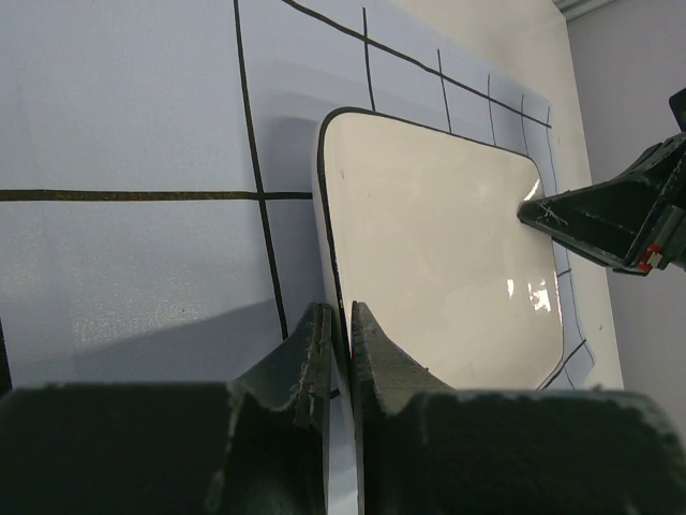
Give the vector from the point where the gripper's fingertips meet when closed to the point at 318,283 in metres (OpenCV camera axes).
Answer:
(-0.010, -0.009, 0.023)

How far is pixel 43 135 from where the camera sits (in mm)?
106

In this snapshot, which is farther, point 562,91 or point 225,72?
point 562,91

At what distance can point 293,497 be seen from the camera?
0.211 feet

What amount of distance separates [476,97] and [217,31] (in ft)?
0.758

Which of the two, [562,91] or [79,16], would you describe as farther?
[562,91]

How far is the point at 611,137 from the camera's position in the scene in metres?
0.648

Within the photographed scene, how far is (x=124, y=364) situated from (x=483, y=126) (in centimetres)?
30.3

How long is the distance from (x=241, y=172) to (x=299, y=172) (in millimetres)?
29

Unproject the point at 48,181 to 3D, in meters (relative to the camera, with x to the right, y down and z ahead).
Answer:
(-0.075, -0.020, 0.106)

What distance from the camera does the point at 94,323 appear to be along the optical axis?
110 mm

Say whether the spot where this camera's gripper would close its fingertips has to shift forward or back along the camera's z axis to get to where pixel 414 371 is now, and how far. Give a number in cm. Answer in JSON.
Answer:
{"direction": "back", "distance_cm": 6.4}

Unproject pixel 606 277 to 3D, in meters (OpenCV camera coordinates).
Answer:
(0.397, 0.024, 0.629)

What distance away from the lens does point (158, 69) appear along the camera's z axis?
130mm

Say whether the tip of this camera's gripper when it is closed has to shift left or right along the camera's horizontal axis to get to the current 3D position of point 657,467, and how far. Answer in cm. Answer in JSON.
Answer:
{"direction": "right", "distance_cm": 2.2}

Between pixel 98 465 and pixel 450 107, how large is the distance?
11.61 inches

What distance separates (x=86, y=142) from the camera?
11.3cm

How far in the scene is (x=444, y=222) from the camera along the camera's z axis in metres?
0.234

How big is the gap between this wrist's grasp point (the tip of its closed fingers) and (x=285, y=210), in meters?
0.046

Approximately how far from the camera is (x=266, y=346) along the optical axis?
15.0 centimetres

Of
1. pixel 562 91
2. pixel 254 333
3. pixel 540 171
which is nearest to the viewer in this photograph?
pixel 254 333

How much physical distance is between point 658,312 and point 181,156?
2.434 ft

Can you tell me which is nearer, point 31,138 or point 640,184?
point 31,138

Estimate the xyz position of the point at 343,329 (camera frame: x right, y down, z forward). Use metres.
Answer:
(0.000, 0.023, 0.142)

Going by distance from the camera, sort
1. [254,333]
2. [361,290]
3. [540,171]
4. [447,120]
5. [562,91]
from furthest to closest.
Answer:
1. [562,91]
2. [540,171]
3. [447,120]
4. [361,290]
5. [254,333]

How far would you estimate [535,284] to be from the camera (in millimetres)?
317

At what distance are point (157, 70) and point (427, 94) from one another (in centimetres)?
17.7
